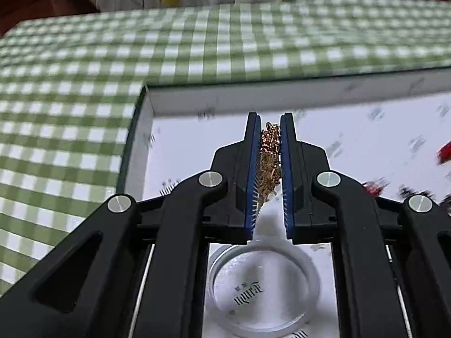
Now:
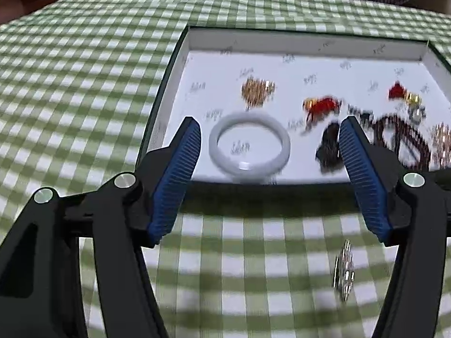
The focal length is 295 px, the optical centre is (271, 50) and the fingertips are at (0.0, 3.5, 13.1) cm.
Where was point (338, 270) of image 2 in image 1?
out of view
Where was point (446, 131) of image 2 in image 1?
out of view
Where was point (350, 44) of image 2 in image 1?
[381, 84]
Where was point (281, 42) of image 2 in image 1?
[286, 93]
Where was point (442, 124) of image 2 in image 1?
out of view
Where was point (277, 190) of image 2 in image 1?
out of view
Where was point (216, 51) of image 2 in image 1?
[192, 115]
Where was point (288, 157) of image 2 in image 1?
[319, 299]
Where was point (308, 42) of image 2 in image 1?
[324, 89]
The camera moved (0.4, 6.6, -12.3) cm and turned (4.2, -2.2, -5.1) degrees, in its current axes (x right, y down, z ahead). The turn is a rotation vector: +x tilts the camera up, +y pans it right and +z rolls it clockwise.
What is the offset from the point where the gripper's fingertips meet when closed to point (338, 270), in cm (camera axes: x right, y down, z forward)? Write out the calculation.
Same point in image 1: out of view, so can't triangulate
Depth ≈ 15.4 cm
Right of the camera ≈ 4.6 cm
Down from the camera ≈ 14.9 cm
From the fingertips = (right, down, depth) - fingertips = (4.6, 14.9, 15.4) - (0.0, 3.5, 13.1) = (4.6, 11.4, 2.3) cm
Between the fingers? no
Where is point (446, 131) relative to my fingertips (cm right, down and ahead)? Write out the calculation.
Same point in image 1: out of view, so can't triangulate
Depth ≈ 26.3 cm
Right of the camera ≈ 18.6 cm
Down from the camera ≈ 8.6 cm
From the fingertips = (right, down, depth) - fingertips = (18.6, 8.6, 26.3) - (0.0, 3.5, 13.1) = (18.6, 5.1, 13.2) cm
Between the fingers? no
